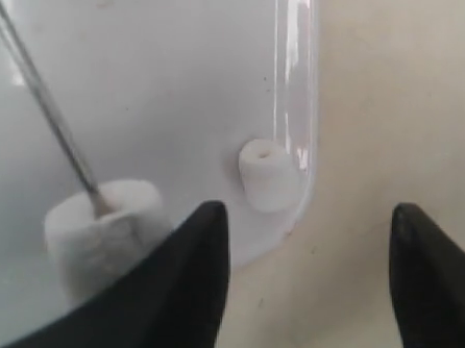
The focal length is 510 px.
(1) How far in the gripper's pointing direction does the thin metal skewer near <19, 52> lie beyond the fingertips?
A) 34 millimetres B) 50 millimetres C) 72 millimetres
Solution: A) 34 millimetres
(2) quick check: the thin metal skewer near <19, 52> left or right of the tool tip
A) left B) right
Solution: A) left
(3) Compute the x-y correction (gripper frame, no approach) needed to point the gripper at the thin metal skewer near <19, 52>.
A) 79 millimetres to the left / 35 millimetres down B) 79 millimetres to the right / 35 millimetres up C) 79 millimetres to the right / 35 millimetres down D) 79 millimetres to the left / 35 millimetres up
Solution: D) 79 millimetres to the left / 35 millimetres up
